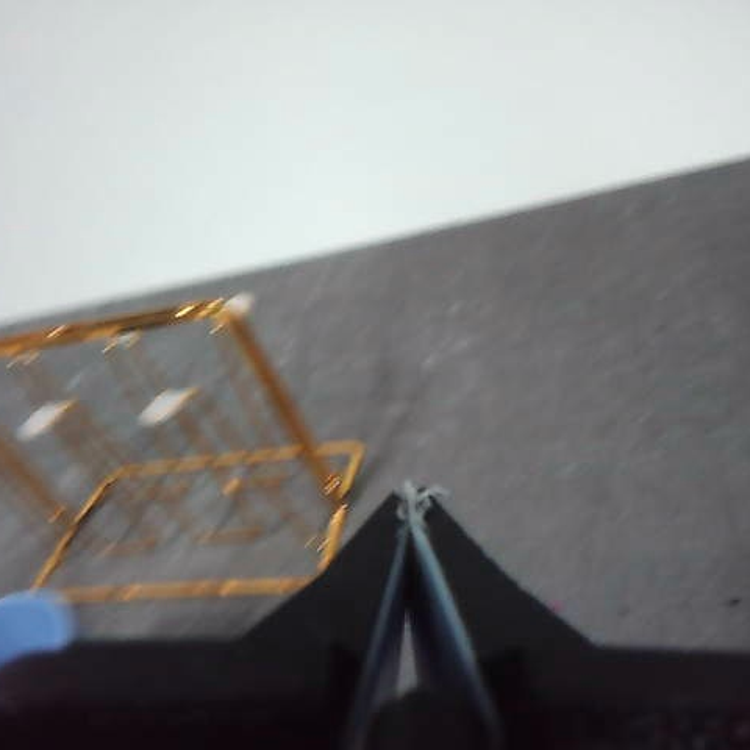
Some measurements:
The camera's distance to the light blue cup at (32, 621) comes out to 36.9 cm.
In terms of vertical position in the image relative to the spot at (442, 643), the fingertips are further up.
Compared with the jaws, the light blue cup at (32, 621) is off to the left.
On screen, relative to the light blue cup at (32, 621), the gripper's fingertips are higher.
